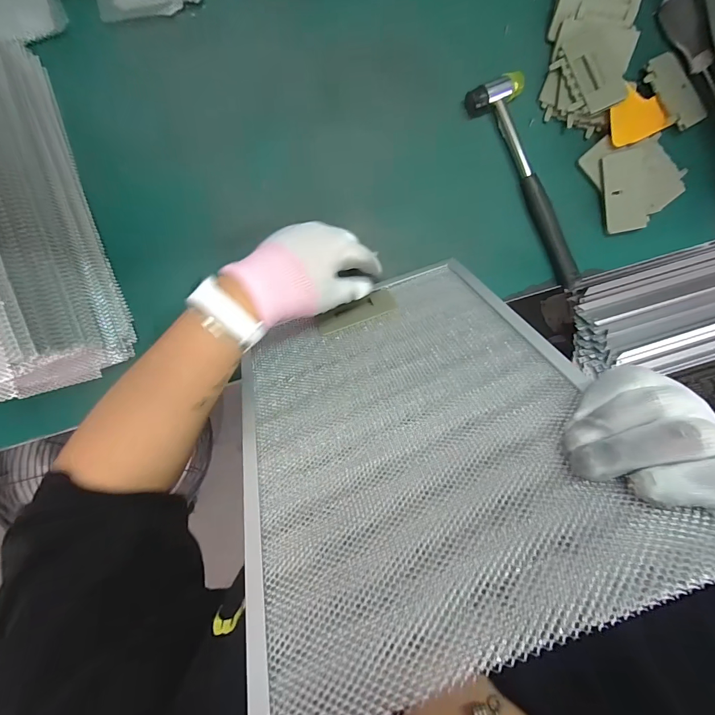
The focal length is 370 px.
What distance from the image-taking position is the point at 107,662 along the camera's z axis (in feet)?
0.666

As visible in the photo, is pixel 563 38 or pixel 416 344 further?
pixel 563 38

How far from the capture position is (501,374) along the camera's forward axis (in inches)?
11.20

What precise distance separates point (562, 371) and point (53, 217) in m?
0.481

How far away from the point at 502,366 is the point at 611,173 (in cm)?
29.7

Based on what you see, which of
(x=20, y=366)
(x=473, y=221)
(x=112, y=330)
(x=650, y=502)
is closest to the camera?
(x=650, y=502)

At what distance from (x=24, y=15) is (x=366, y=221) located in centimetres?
43.3

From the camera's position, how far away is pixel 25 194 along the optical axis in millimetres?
339

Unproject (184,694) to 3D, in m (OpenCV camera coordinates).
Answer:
(-0.099, 0.193, 0.211)

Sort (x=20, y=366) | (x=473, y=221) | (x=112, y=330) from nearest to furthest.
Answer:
(x=20, y=366) < (x=112, y=330) < (x=473, y=221)

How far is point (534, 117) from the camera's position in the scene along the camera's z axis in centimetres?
42.3

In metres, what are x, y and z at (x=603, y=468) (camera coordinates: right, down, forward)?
(0.132, 0.060, 0.199)

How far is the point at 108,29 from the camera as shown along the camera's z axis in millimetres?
392

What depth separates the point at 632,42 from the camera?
0.403 metres

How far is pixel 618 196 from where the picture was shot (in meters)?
0.414

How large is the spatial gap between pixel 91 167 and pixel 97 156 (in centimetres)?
1.7

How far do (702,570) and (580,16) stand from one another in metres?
0.525

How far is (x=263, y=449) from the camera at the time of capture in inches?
11.58

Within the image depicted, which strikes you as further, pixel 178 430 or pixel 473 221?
pixel 473 221

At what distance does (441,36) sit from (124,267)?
434 mm

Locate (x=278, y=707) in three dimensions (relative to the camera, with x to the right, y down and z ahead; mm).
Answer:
(-38, 168, 178)

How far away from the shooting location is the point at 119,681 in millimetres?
199

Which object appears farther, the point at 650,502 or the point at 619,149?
the point at 619,149
